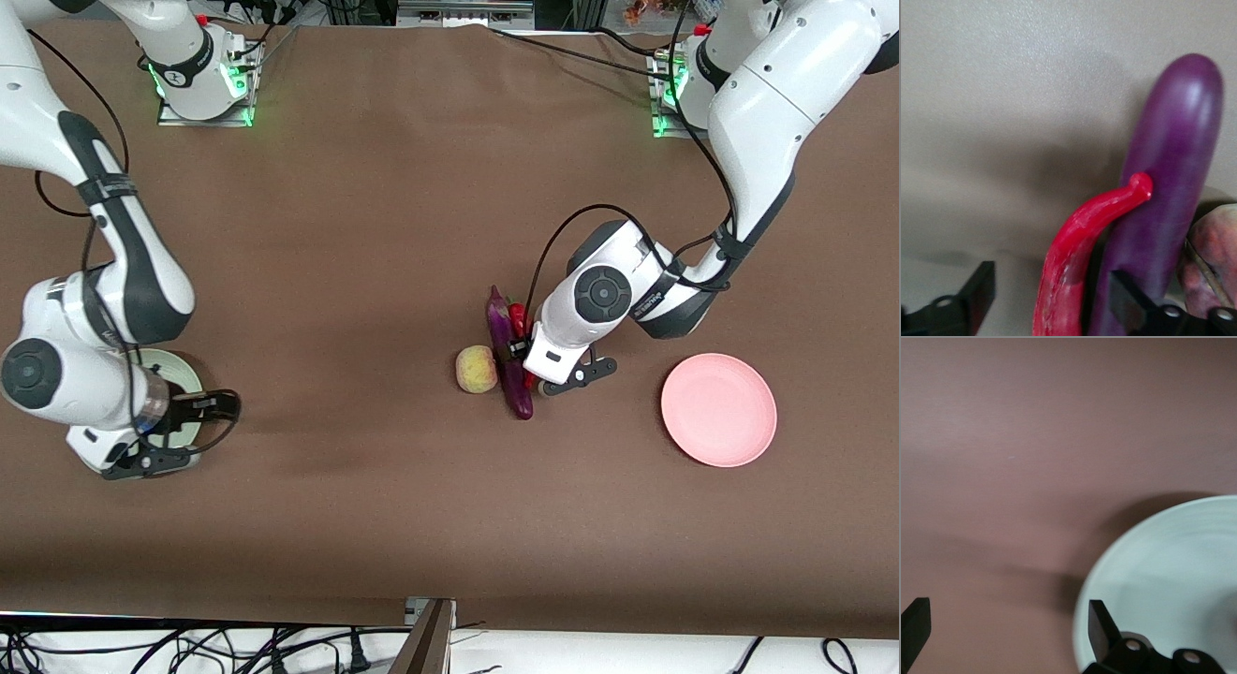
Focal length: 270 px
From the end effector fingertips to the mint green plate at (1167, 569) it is 14.4 cm.
